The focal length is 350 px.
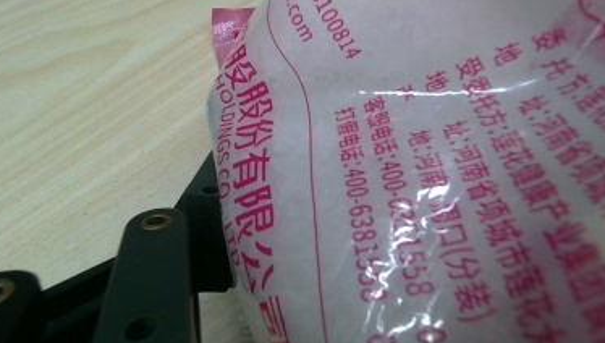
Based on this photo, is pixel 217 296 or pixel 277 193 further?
pixel 217 296

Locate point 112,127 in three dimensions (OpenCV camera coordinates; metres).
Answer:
(-0.069, -0.016, 0.126)

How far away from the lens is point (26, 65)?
0.140 metres

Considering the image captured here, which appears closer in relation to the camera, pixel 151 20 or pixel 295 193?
pixel 295 193

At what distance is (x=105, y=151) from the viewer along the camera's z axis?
0.122 m

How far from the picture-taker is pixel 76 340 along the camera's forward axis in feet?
0.202

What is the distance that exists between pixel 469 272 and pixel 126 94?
130mm

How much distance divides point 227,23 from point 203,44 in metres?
0.014

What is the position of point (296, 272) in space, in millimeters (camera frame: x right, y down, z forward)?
(-1, 17, 61)

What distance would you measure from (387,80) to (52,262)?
10.8 cm

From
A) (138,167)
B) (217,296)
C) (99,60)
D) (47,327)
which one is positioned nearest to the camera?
(47,327)

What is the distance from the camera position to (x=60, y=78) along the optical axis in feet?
0.447

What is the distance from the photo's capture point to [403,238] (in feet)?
0.192

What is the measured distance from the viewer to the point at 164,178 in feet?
0.384

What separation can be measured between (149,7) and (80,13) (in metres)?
0.030

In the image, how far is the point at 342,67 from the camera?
77mm

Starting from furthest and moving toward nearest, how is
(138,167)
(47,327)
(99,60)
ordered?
1. (99,60)
2. (138,167)
3. (47,327)

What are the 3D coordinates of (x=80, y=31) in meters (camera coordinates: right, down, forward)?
(-0.095, -0.060, 0.148)

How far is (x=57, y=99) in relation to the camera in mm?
132

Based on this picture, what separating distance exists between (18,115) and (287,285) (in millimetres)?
129

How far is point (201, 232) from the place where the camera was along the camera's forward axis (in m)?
0.078

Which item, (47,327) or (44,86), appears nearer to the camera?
(47,327)
